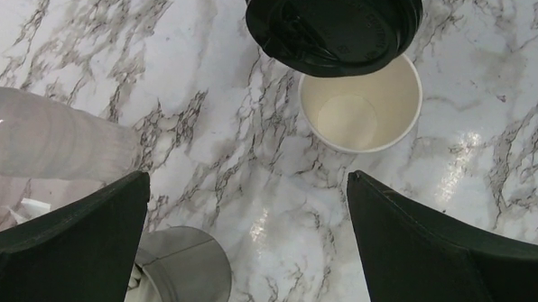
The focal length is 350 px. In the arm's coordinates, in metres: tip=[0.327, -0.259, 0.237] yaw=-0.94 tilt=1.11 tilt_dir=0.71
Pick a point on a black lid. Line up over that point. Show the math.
Black lid: at (334, 13)
Where the gripper would land: (287, 201)
Gap right in the image ~ 0.040 m
Gap up in the image ~ 0.074 m
Image right, in the arm's axes = (cos(yaw), sin(yaw)) = (cos(-0.94), sin(-0.94)) = (0.590, -0.808)
Image up, in the arm's axes = (-sin(yaw), cos(yaw)) = (0.808, 0.590)
Move = gap right * image right + gap up * image up = 0.040 * (0.590, -0.808) + 0.074 * (0.808, 0.590) = (0.083, 0.011) m
Target = tip + move = (0.327, -0.259) + (0.083, 0.011) = (0.410, -0.248) m
Length of the move = sqrt(0.083**2 + 0.011**2) = 0.084 m
Lined up before the move (within 0.02 m)? 0.084 >= 0.02, so no
